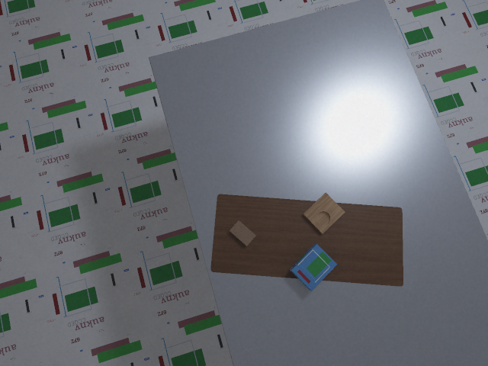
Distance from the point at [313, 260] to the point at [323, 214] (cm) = 13.7
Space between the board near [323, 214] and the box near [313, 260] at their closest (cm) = 3.5
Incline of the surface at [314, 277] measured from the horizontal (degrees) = 0
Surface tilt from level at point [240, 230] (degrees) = 0
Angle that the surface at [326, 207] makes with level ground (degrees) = 1
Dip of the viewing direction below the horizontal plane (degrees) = 79
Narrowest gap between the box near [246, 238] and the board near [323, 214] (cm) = 14.8
